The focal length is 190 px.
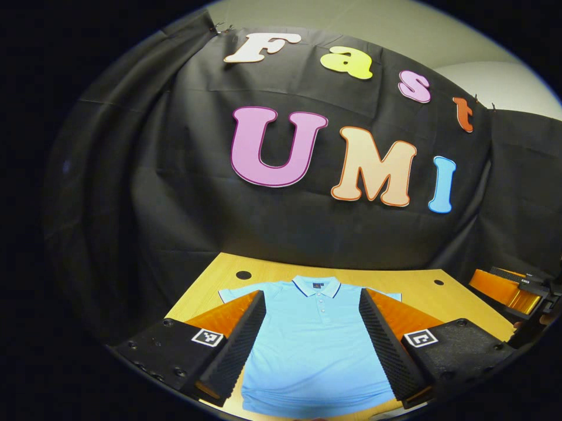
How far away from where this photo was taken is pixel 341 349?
0.286 meters

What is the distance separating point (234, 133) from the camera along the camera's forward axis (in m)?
0.584

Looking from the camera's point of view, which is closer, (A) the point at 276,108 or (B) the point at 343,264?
(A) the point at 276,108

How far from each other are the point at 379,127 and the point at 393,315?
0.687m

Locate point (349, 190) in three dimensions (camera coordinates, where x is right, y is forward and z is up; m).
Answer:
(0.227, 0.594, 0.079)

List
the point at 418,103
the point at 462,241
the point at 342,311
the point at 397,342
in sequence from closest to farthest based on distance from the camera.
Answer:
the point at 397,342 < the point at 342,311 < the point at 418,103 < the point at 462,241

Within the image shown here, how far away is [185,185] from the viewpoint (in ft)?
2.071

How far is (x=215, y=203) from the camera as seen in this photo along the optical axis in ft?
2.134

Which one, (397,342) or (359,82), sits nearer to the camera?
(397,342)

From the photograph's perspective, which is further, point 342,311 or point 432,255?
point 432,255

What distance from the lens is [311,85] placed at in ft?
1.732

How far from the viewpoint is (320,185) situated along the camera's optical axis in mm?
607

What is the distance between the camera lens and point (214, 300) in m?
0.429

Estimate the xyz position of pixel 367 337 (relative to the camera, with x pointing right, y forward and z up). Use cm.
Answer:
(18.7, 31.1, -34.8)

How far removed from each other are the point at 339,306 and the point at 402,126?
2.473 feet

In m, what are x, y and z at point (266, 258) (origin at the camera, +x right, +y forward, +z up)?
(-0.061, 0.692, -0.207)

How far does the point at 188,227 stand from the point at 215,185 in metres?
0.211

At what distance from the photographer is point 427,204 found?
57.8 cm

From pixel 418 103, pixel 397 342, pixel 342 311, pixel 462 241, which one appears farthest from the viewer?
pixel 462 241

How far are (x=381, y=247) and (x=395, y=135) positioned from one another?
1.633ft

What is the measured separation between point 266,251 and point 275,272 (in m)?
0.103

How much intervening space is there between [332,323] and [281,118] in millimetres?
708

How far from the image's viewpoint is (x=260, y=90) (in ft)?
1.769
